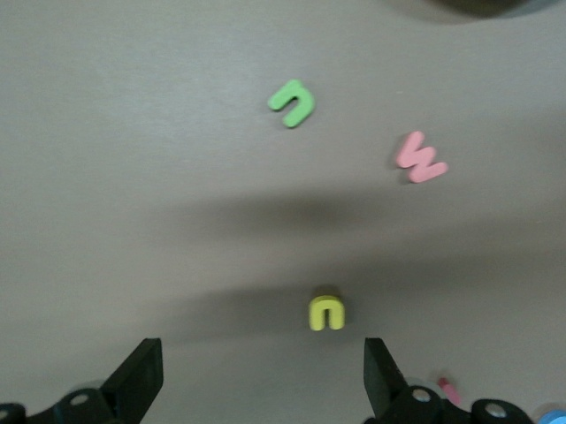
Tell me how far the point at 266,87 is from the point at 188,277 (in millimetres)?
141

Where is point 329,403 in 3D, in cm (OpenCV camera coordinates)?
(3.5, 15.0, 27.2)

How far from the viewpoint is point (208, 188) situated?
9.08 inches

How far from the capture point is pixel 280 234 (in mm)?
241

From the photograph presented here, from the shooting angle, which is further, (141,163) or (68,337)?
(68,337)

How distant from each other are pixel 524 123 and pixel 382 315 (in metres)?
0.170

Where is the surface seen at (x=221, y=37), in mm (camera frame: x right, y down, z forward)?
(-40, -111, 212)

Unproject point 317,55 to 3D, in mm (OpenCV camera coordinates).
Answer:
(20, -103, 219)

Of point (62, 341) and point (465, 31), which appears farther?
point (62, 341)

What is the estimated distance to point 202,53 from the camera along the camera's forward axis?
0.700 ft

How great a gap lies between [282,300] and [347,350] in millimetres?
66

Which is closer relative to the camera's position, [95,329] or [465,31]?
[465,31]

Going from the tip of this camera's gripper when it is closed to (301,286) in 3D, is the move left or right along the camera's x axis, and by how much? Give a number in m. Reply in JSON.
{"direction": "right", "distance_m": 0.021}

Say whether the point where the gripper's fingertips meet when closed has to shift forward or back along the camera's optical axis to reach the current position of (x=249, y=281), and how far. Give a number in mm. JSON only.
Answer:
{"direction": "forward", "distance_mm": 82}

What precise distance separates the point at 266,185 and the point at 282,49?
0.087m

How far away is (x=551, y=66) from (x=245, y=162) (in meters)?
0.217

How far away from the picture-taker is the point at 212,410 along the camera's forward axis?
26.5cm

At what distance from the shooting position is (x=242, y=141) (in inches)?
8.90

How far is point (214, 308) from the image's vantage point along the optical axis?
24.8 cm

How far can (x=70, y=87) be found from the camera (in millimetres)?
212

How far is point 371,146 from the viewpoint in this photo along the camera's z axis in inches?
9.16

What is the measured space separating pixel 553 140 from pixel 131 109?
290mm

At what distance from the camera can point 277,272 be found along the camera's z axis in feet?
0.808

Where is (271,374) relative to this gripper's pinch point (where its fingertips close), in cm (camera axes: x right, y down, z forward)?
(-0.1, 6.0, 9.9)

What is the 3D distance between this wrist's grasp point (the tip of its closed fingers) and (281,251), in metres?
0.088
